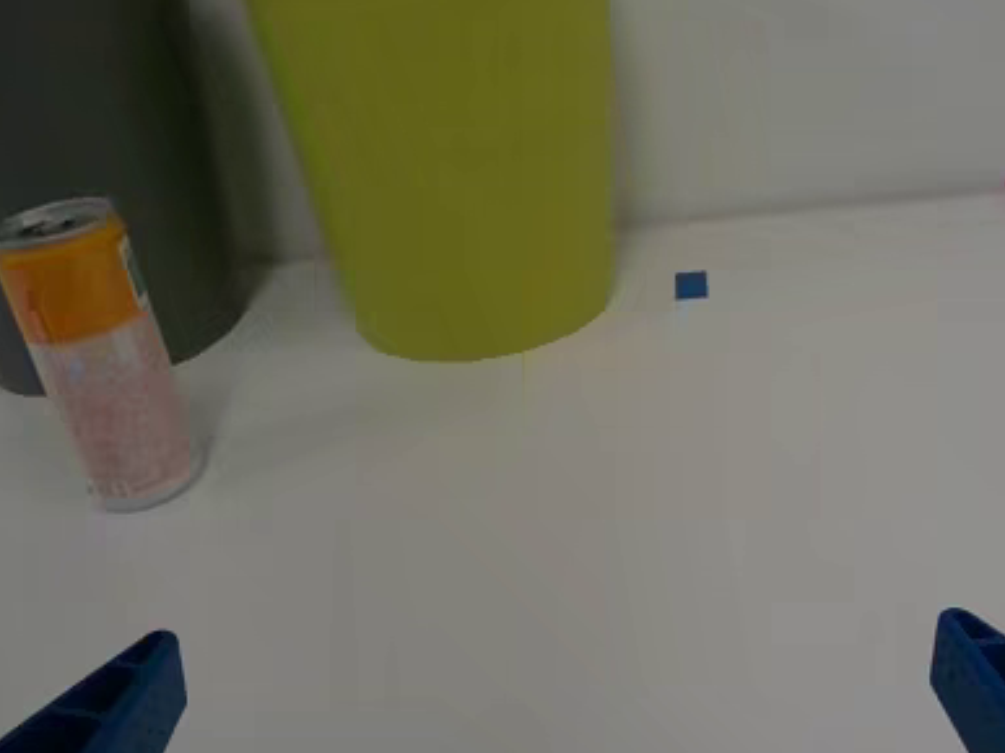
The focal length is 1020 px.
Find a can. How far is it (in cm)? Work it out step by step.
Location: (76, 286)
Opposite edges: (46, 207), (145, 505)
Apparent size = sqrt((145 - 46)^2 + (505 - 207)^2) = 314 px
Physical size ≈ 13.7 cm
Depth = focal length * physical size / apparent size = 1020 * 13.7 / 314 = 44.5 cm
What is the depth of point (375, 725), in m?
0.330
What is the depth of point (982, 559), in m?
0.365
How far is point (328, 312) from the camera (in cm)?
63.8
